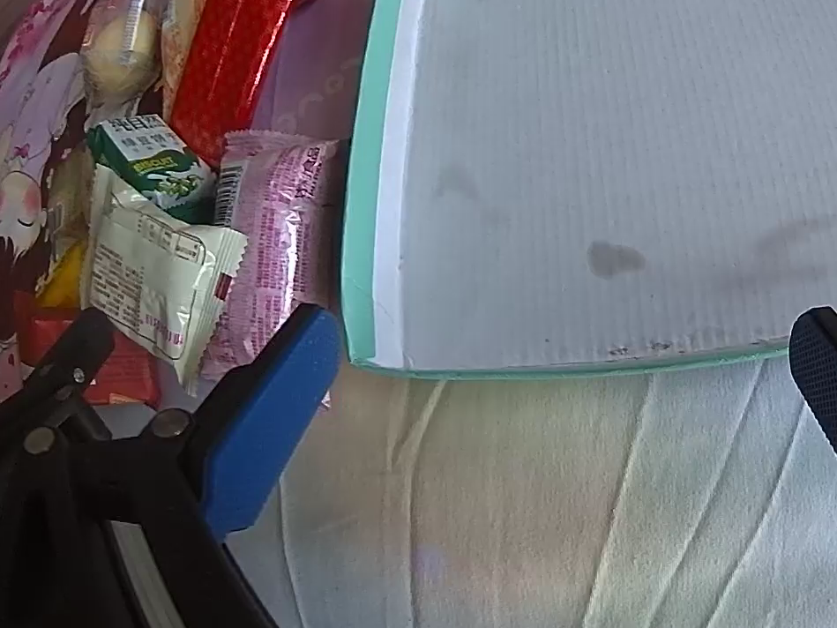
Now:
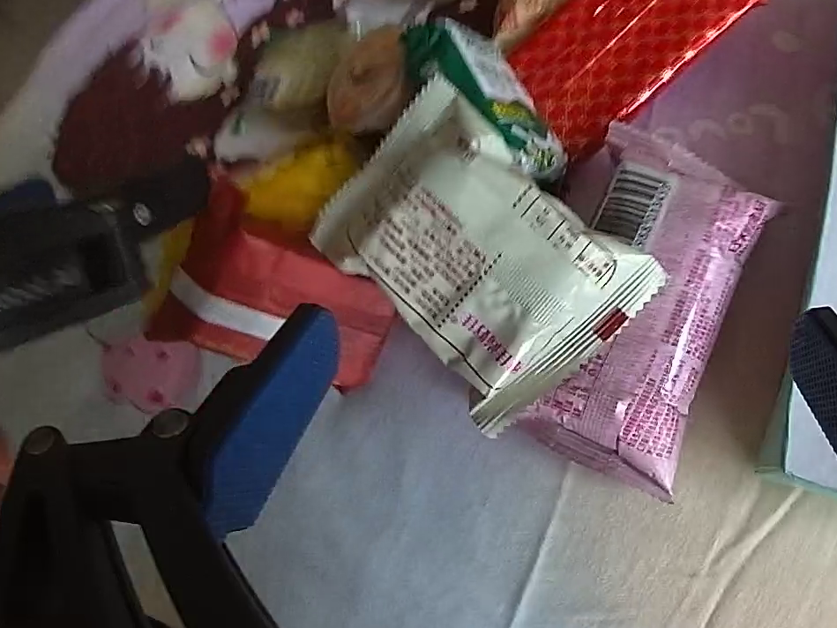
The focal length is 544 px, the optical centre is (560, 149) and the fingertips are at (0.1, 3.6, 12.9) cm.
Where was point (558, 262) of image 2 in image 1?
[168, 257]
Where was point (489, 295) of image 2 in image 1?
[148, 296]
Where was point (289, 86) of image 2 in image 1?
[65, 210]
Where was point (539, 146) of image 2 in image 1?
[174, 179]
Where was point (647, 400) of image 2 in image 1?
[263, 334]
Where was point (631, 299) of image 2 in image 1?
[227, 263]
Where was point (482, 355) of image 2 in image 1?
[161, 338]
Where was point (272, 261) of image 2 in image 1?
[57, 331]
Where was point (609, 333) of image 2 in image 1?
[224, 294]
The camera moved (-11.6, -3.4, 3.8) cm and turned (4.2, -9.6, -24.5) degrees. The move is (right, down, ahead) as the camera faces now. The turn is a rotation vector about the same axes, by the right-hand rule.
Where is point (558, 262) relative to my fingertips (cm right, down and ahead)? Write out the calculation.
Match in image 1: (168, 257)
Lens distortion: too large to triangulate
Depth by eye ≈ 13.4 cm
Right of the camera = (x - centre x) · depth / focal length = (558 - 560) · 13.4 / 544 = 0.0 cm
Down from the camera = (y - centre y) · depth / focal length = (262 - 149) · 13.4 / 544 = 2.8 cm
Offset = (right, down, depth) - fingertips = (0.0, 2.8, 13.4) - (0.1, 3.6, 12.9) = (-0.1, -0.8, 0.5) cm
Between the fingers? maybe
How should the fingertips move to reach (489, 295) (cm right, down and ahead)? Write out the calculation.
Match in image 1: (148, 296)
Lens distortion: too large to triangulate
Depth by eye ≈ 13.4 cm
Right of the camera = (x - centre x) · depth / focal length = (489 - 560) · 13.4 / 544 = -1.7 cm
Down from the camera = (y - centre y) · depth / focal length = (295 - 149) · 13.4 / 544 = 3.6 cm
Offset = (right, down, depth) - fingertips = (-1.7, 3.6, 13.4) - (0.1, 3.6, 12.9) = (-1.8, 0.0, 0.5) cm
Between the fingers? yes
